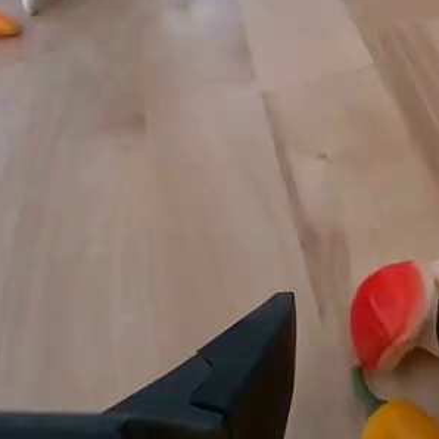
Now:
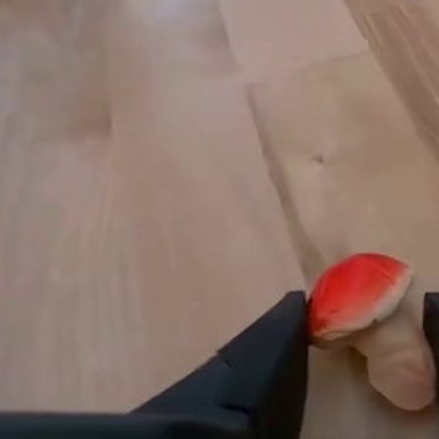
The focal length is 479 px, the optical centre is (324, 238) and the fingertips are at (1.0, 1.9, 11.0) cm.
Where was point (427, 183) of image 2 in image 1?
[415, 179]
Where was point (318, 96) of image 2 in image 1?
[326, 103]
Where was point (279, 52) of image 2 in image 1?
[293, 65]
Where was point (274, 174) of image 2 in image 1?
[283, 169]
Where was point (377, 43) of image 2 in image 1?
[381, 59]
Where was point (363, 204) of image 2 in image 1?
[358, 195]
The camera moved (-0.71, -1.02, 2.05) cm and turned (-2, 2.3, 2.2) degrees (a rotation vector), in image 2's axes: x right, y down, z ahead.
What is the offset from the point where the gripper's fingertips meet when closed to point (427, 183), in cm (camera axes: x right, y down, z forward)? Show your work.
Same point in image 1: (415, 179)
Lens distortion: small
Corrected for the turn = (415, 179) rotated by (2, -2.3, -2.2) degrees = (393, 159)
Parallax in x = 393 - 427 = -34 px
Pixels from centre = 393 - 324 = 69 px
Depth = (focal length · move right - pixels from centre · move ahead) / parallax = (479 · (-0.71) - 69 · 2.05) / (-34) = (-340.09 - 141.45) / (-34) = -481.54 / (-34) = 14.2 cm
Right of the camera = (x - centre x) · depth / focal length = (427 - 324) · 14.2 / 479 = 3.1 cm
Down from the camera = (y - centre y) · depth / focal length = (183 - 238) · 14.2 / 479 = -1.6 cm
From the fingertips = (right, down, depth) - fingertips = (3.1, -1.6, 14.2) - (1.0, 1.9, 11.0) = (2.1, -3.5, 3.2) cm
Between the fingers? no
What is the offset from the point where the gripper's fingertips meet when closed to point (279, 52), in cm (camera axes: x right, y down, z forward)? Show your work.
Same point in image 1: (293, 65)
Lens distortion: small
Corrected for the turn = (293, 65) rotated by (2, -2.3, -2.2) degrees = (266, 47)
Parallax in x = 266 - 279 = -13 px
Pixels from centre = 266 - 324 = -58 px
Depth = (focal length · move right - pixels from centre · move ahead) / parallax = (479 · (-0.71) - (-58) · 2.05) / (-13) = (-340.09 - (-118.9)) / (-13) = -221.19 / (-13) = 17.0 cm
Right of the camera = (x - centre x) · depth / focal length = (279 - 324) · 17.0 / 479 = -1.6 cm
Down from the camera = (y - centre y) · depth / focal length = (52 - 238) · 17.0 / 479 = -6.6 cm
From the fingertips = (right, down, depth) - fingertips = (-1.6, -6.6, 17.0) - (1.0, 1.9, 11.0) = (-2.6, -8.5, 6.0) cm
Between the fingers? no
